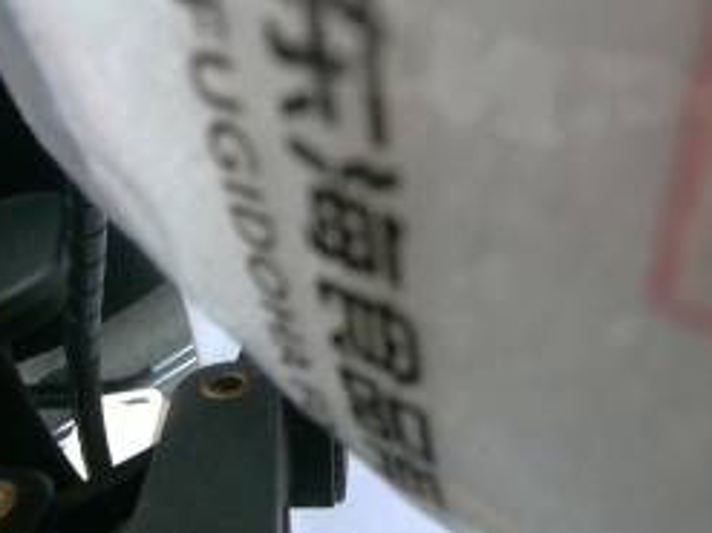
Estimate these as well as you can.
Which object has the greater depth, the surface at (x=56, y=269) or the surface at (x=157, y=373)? the surface at (x=157, y=373)
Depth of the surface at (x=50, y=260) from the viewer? approximately 9.4 inches
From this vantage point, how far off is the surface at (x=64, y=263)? approximately 9.5 inches
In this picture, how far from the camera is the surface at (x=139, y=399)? approximately 47.1 inches
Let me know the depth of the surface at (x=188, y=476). approximately 3.0 inches
